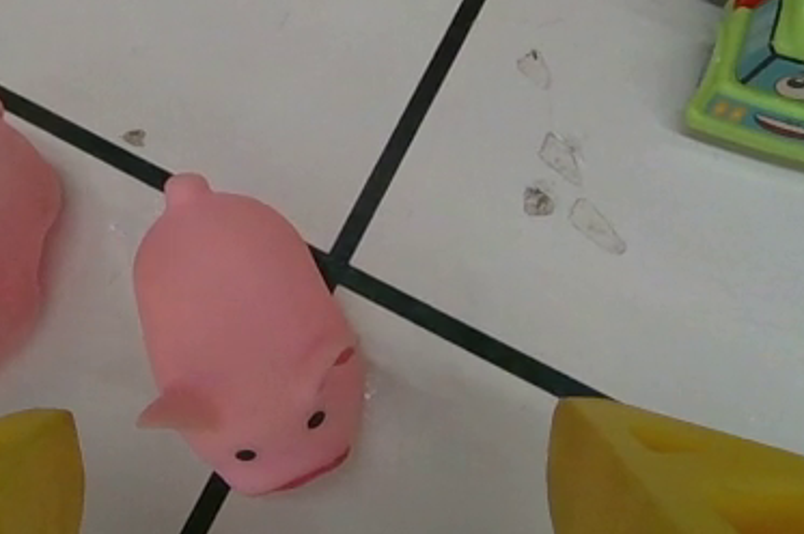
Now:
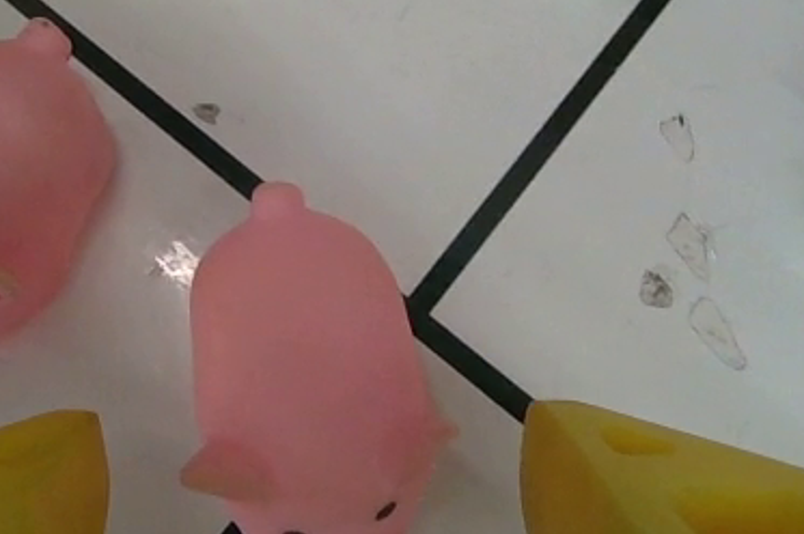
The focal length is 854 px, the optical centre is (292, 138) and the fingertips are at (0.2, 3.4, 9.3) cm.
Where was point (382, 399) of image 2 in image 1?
[298, 330]
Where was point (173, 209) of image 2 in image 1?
[121, 223]
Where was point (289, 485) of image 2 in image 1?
[231, 412]
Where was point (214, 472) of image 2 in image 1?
[167, 412]
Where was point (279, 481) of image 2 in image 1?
[221, 410]
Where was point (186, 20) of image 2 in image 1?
[103, 65]
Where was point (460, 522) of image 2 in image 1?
[405, 430]
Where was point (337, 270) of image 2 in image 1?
[242, 233]
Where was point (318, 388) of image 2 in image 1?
[241, 330]
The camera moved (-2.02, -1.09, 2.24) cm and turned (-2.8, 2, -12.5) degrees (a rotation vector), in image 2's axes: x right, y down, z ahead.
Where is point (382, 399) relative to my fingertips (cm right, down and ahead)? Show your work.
Same point in image 1: (298, 330)
Lens distortion: small
Corrected for the turn = (298, 330) rotated by (2.8, -2, 12.5) degrees = (232, 281)
Parallax in x = 232 − 382 = -150 px
Pixels from centre = 232 − 292 = -60 px
Depth = (focal length × move right − pixels from centre × move ahead) / parallax = (854 × (-2.02) − (-60) × 2.24) / (-150) = (-1725.08 − (-134.4)) / (-150) = -1590.68 / (-150) = 10.6 cm
Right of the camera = (x − centre x) × depth / focal length = (382 − 292) × 10.6 / 854 = 1.1 cm
Down from the camera = (y − centre y) × depth / focal length = (399 − 138) × 10.6 / 854 = 3.2 cm
From the fingertips = (right, down, depth) − fingertips = (1.1, 3.2, 10.6) − (0.2, 3.4, 9.3) = (0.9, -0.2, 1.3) cm
Between the fingers? maybe
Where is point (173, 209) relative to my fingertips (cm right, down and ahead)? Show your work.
Same point in image 1: (121, 223)
Lens distortion: small
Corrected for the turn = (121, 223) rotated by (2.8, -2, 12.5) degrees = (81, 139)
Parallax in x = 81 − 173 = -92 px
Pixels from centre = 81 − 292 = -211 px
Depth = (focal length × move right − pixels from centre × move ahead) / parallax = (854 × (-2.02) − (-211) × 2.24) / (-92) = (-1725.08 − (-472.64)) / (-92) = -1252.44 / (-92) = 13.6 cm
Right of the camera = (x − centre x) × depth / focal length = (173 − 292) × 13.6 / 854 = -1.9 cm
Down from the camera = (y − centre y) × depth / focal length = (209 − 138) × 13.6 / 854 = 1.1 cm
From the fingertips = (right, down, depth) − fingertips = (-1.9, 1.1, 13.6) − (0.2, 3.4, 9.3) = (-2.1, -2.3, 4.3) cm
Between the fingers? no
